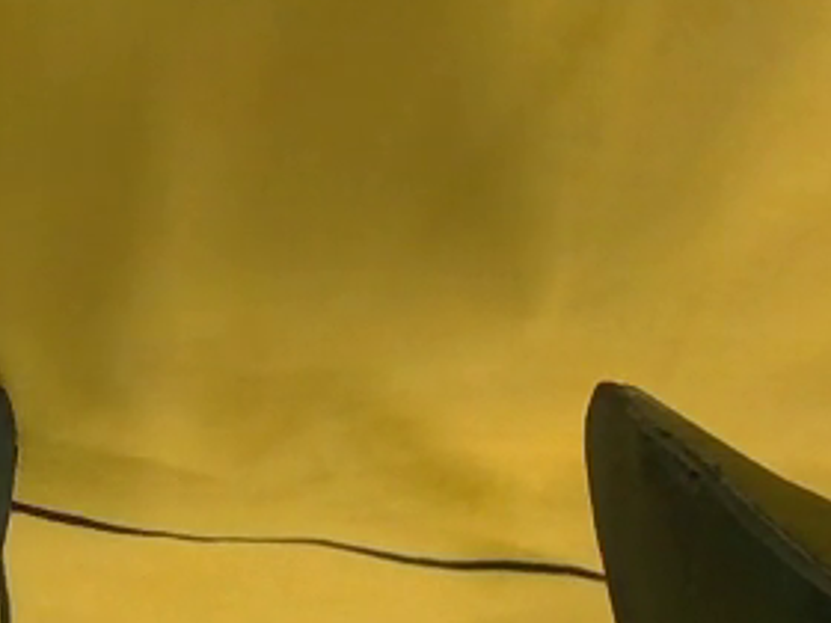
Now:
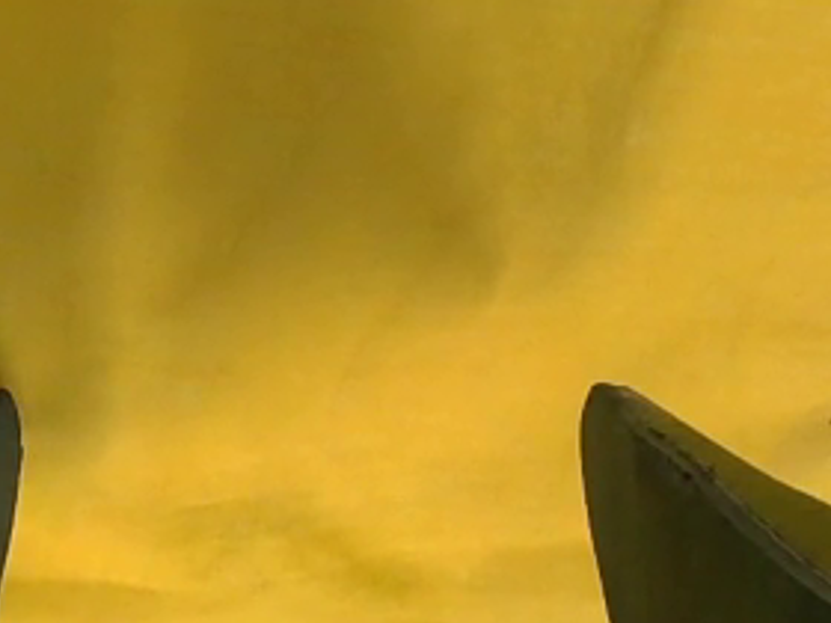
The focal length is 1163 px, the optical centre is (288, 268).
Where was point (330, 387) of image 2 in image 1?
[415, 242]
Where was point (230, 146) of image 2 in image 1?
out of view
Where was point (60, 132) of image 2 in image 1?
out of view
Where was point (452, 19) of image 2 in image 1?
out of view
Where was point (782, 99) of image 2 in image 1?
out of view
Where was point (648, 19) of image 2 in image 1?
out of view
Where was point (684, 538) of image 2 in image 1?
on the gripper
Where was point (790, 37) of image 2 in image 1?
out of view
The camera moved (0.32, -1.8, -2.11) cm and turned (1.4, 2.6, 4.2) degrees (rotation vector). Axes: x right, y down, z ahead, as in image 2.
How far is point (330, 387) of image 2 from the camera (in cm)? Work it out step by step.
Match in image 1: (415, 242)
Lens distortion: small
Without the rotation = (415, 242) rotated by (-1.4, -2.6, -4.2) degrees = (361, 263)
Disparity in y = 263 - 387 = -124 px
Pixels from centre = 263 - 268 = -5 px
Depth = (focal length * move down - pixels from centre * move ahead) / disparity = (1163 * (-1.8) - (-5) * (-2.11)) / (-124) = (-2093.4 - 10.55) / (-124) = -2103.95 / (-124) = 17.0 cm
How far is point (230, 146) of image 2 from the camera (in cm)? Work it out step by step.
Match in image 1: out of view, so can't triangulate
Depth ~ 14.1 cm
